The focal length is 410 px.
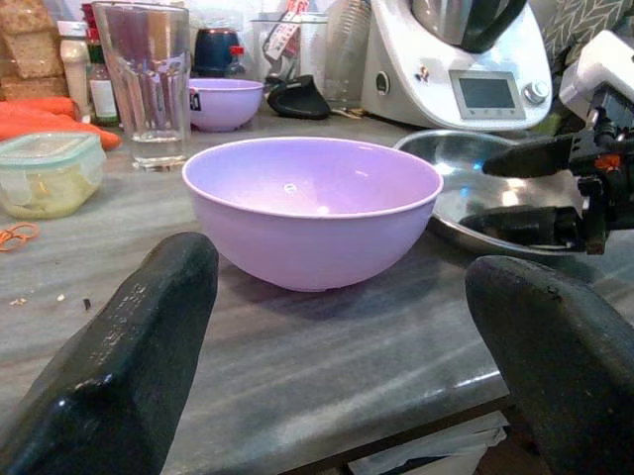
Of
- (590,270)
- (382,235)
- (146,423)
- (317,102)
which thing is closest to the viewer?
(146,423)

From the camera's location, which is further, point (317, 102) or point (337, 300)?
point (317, 102)

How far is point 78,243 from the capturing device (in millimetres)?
263

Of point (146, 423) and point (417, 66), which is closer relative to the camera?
point (146, 423)

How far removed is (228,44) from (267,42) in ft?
0.25

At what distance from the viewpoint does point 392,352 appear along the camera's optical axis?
184 millimetres

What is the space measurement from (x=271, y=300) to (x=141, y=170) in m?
0.27

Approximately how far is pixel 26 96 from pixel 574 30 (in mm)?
976

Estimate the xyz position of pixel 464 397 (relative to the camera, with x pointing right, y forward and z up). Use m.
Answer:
(0.063, 0.173, -0.070)

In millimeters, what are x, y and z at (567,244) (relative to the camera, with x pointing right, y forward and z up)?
(150, 240, -5)

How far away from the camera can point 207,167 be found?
241mm

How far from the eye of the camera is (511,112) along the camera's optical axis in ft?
2.03

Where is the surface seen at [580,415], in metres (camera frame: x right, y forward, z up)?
(0.043, 0.065, -0.029)

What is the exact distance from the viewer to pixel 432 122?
589 mm

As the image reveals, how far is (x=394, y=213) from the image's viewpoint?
17.2cm

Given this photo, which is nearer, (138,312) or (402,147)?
(138,312)

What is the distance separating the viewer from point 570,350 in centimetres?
6.7

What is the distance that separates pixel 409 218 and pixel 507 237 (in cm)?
11.3

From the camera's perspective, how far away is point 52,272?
9.11 inches

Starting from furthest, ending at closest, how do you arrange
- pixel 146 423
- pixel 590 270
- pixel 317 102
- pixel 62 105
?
pixel 317 102, pixel 62 105, pixel 590 270, pixel 146 423

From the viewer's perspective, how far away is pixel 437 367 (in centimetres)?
17.8

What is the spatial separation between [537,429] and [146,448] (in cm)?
7.1

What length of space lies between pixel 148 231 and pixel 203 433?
18.0 cm
